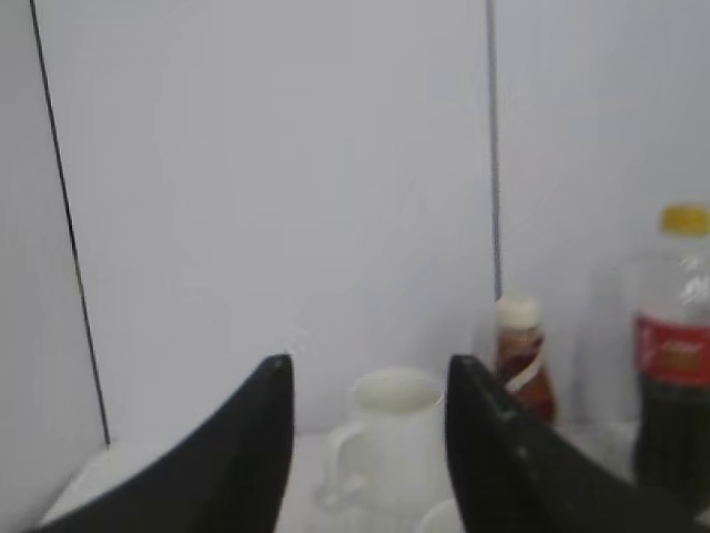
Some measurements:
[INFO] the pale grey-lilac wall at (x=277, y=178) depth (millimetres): 514
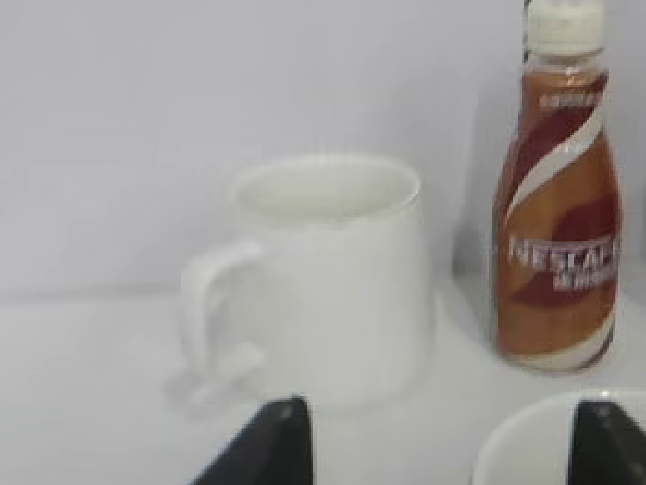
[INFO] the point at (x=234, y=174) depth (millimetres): 476
